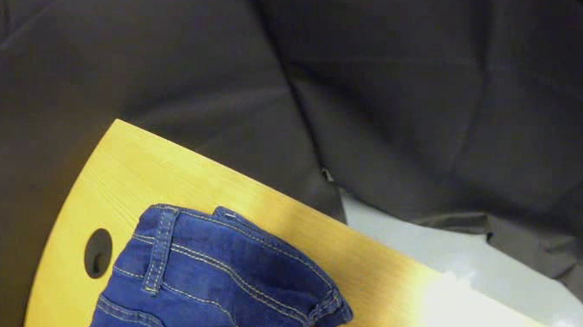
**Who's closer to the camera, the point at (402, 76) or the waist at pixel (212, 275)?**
waist at pixel (212, 275)

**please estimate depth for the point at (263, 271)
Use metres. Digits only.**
0.136

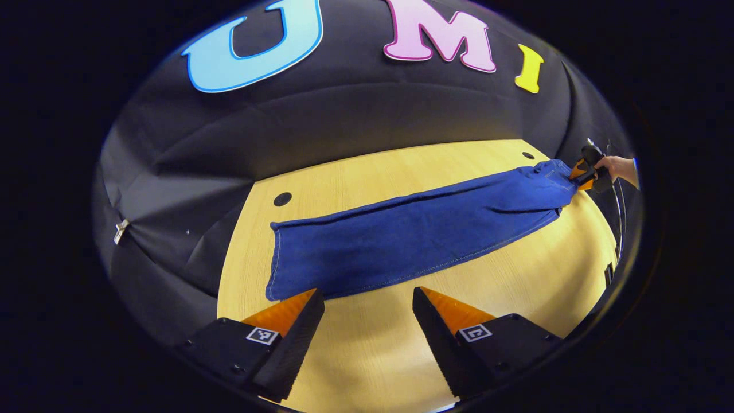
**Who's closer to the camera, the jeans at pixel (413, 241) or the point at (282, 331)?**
point at (282, 331)

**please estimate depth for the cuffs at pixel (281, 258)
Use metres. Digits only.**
0.314

